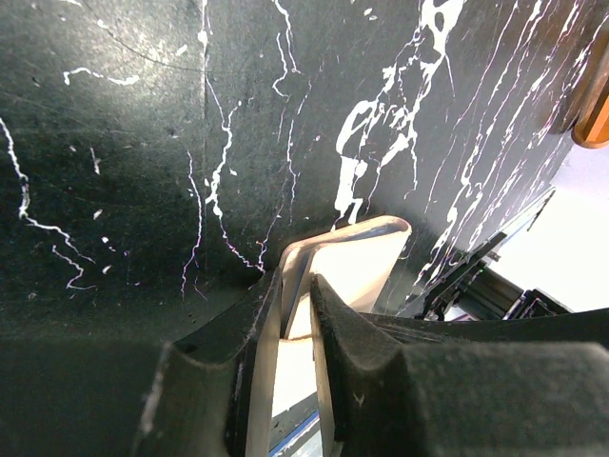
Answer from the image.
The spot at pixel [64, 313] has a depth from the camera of 0.09 m.
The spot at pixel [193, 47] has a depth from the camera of 0.08 m.
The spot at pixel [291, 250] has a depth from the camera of 0.14 m.
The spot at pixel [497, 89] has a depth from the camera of 0.21 m.
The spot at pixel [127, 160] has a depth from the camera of 0.08 m.
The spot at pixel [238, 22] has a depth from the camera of 0.08 m.
